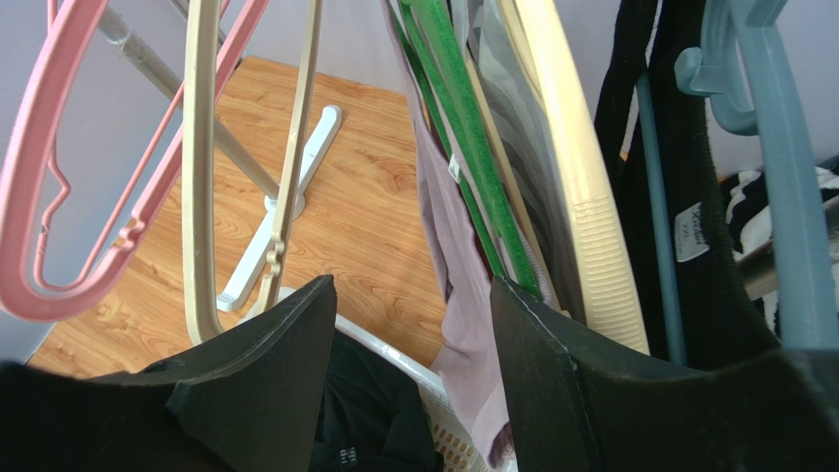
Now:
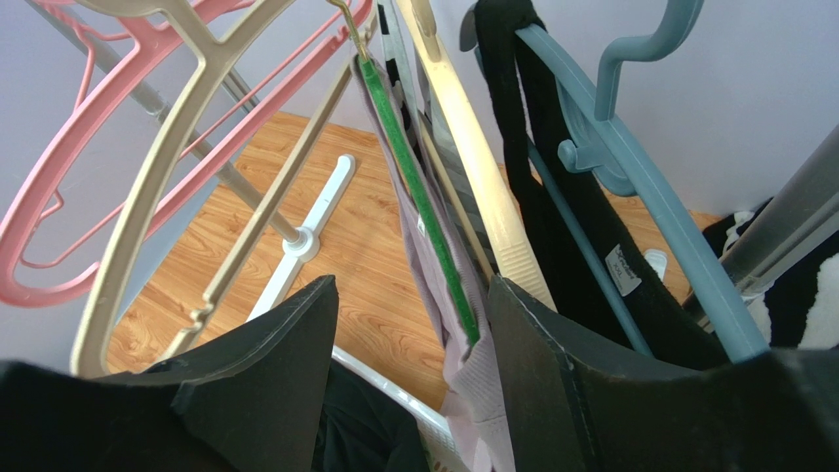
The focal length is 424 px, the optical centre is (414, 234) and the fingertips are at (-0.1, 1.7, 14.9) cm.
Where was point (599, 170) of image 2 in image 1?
[717, 99]
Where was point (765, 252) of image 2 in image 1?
out of view
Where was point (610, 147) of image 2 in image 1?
[748, 66]
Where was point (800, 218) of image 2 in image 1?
out of view
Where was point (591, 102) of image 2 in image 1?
[748, 2]
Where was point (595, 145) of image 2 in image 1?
[727, 63]
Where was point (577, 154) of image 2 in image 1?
[698, 70]
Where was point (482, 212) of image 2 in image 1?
[558, 155]
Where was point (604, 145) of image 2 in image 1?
[740, 62]
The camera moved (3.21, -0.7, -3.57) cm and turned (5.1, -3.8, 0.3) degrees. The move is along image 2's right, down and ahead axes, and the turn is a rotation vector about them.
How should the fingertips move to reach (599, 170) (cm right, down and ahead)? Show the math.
Match in image 1: (717, 99)
Lens distortion: small
Corrected for the turn = (717, 99) rotated by (-5.1, 3.8, -0.3) degrees = (753, 132)
Parallax in x = 753 - 599 = 154 px
Pixels from centre = 753 - 414 = 339 px
Depth = (focal length * move right - pixels from centre * move ahead) / parallax = (424 * 3.21 - 339 * (-3.57)) / 154 = (1361.04 - (-1210.23)) / 154 = 2571.27 / 154 = 16.7 cm
Right of the camera = (x - centre x) * depth / focal length = (599 - 414) * 16.7 / 424 = 7.3 cm
Down from the camera = (y - centre y) * depth / focal length = (170 - 234) * 16.7 / 424 = -2.5 cm
From the fingertips = (right, down, depth) - fingertips = (7.3, -2.5, 16.7) - (-0.1, 1.7, 14.9) = (7.4, -4.2, 1.8) cm
Between the fingers? no
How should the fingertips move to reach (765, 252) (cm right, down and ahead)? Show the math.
Match in image 1: out of view, so can't triangulate
Estimated depth: about 16.3 cm
Right of the camera: about 13.7 cm
Down from the camera: about 0.7 cm
From the fingertips = (right, down, depth) - fingertips = (13.7, 0.7, 16.3) - (-0.1, 1.7, 14.9) = (13.8, -1.0, 1.4) cm
Between the fingers? no
